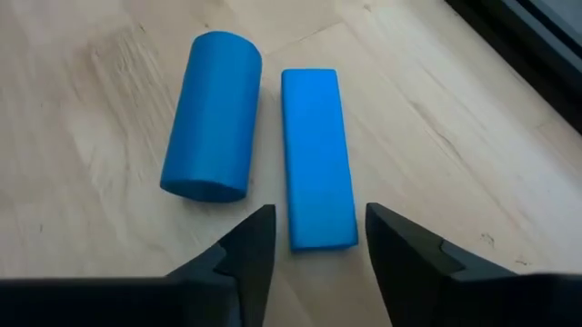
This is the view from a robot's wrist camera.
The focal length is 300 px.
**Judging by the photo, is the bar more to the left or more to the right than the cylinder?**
right

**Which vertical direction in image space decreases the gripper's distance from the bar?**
up

